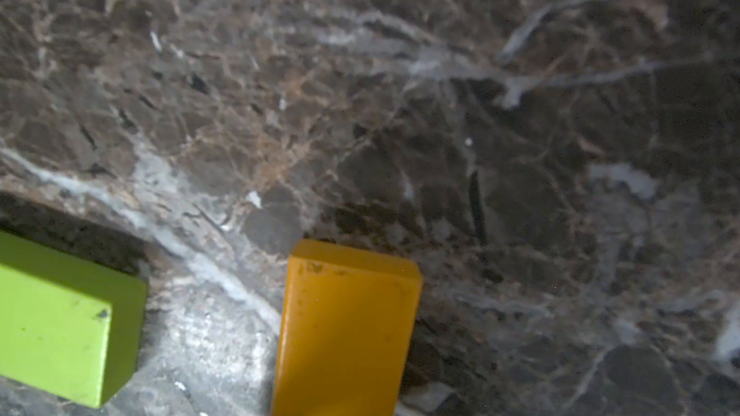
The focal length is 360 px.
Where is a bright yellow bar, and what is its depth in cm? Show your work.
Pixel: (353, 292)
Edge pixels: (273, 398), (392, 412)
Span in the image = √((392 − 273)² + (412 − 398)²) = 120 px
Physical span ≈ 2.8 cm
Depth = focal length × physical span ÷ span in the image = 360 × 2.8 ÷ 120 = 8.4 cm
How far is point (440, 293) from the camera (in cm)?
9.1
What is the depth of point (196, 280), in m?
0.10
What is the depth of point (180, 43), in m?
0.08
